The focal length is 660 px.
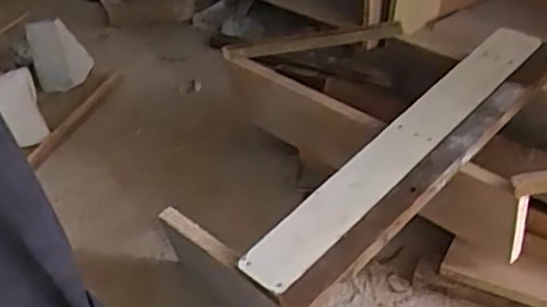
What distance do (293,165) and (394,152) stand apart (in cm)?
32.7

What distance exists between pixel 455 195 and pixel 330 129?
23.1 centimetres

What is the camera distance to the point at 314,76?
4.300 ft

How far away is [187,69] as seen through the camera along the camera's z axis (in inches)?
56.02

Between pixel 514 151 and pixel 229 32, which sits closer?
pixel 514 151

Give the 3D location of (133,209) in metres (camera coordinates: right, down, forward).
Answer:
(-0.200, 0.080, 0.940)

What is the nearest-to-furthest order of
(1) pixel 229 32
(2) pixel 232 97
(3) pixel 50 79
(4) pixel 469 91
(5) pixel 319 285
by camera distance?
(5) pixel 319 285, (4) pixel 469 91, (2) pixel 232 97, (3) pixel 50 79, (1) pixel 229 32

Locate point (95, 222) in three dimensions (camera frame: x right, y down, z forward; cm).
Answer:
(-24.9, 9.7, 91.8)

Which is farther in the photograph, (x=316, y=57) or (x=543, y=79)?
(x=316, y=57)

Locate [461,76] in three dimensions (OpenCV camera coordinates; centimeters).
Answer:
(25.5, -10.4, 89.6)

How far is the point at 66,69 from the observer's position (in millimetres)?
1207

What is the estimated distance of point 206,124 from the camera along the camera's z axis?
1171 mm

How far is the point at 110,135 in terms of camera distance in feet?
3.943

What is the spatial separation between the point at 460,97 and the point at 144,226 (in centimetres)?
46.2

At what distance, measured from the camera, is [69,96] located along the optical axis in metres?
1.222

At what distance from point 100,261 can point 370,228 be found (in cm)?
37.8

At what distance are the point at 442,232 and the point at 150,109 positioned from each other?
2.048 ft

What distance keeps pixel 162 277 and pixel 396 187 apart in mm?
332

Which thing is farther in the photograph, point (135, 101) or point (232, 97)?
point (135, 101)

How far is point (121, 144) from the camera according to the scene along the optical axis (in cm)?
117.0

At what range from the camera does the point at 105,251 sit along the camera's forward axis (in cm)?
89.4

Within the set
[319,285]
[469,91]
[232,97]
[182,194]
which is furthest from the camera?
[232,97]

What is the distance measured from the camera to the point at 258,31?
151.0 centimetres
